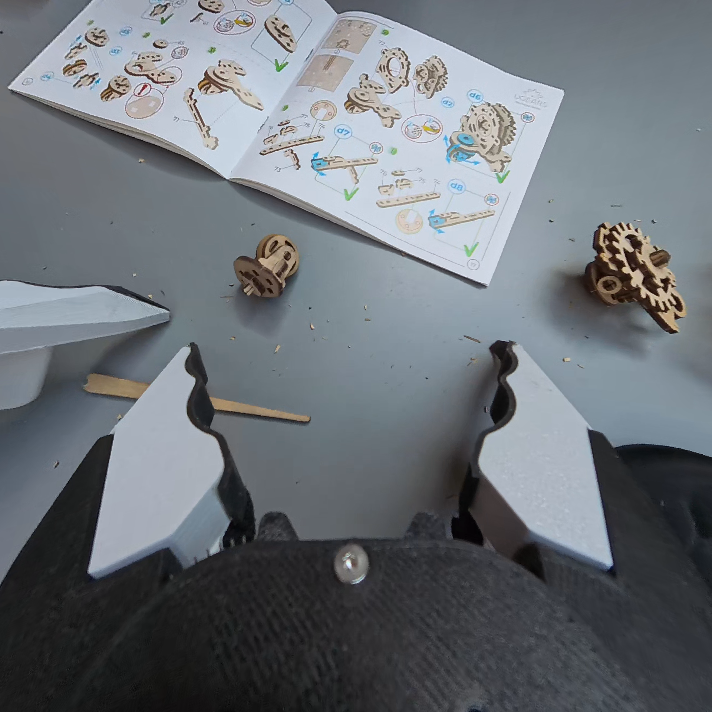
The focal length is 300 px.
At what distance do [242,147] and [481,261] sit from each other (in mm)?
149

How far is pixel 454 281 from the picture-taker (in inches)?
6.10

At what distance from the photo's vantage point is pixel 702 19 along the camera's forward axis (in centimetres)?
19.8

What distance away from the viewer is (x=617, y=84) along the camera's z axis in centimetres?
18.5

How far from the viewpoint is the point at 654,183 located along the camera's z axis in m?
0.17

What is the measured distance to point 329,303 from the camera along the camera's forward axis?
0.15 m

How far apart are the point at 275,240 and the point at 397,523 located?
138mm

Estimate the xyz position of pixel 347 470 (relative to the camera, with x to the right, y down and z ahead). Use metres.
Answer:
(-0.004, 0.051, 0.134)

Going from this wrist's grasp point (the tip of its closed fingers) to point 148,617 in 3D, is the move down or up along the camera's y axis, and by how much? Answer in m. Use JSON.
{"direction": "down", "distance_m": 0.052}

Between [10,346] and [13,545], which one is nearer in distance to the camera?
[10,346]

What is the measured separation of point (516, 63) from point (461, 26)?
1.81 inches

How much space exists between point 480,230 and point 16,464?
0.25 meters

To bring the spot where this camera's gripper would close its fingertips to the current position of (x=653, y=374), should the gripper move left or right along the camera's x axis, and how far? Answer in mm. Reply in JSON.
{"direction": "right", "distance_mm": 145}

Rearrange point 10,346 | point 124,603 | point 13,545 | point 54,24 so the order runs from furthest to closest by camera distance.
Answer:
point 54,24 > point 13,545 > point 10,346 > point 124,603

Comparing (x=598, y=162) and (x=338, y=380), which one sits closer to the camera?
(x=338, y=380)

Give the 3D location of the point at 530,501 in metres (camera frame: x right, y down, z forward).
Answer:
(0.037, 0.031, 0.063)

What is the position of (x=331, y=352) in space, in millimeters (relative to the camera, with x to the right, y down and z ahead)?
(-12, -2, 146)

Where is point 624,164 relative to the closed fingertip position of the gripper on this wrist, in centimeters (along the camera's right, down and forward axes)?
(15.6, -9.7, 1.9)

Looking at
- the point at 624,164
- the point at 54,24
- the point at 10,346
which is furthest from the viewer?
the point at 54,24

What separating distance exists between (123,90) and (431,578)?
0.878 feet

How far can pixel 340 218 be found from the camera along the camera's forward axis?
0.16 m

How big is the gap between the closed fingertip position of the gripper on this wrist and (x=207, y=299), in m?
0.08

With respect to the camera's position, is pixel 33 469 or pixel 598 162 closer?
pixel 33 469

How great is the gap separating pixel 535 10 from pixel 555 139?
0.11 metres

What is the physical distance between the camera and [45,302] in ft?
0.35

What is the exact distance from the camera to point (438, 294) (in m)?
0.15

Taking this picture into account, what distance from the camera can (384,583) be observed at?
0.157 ft
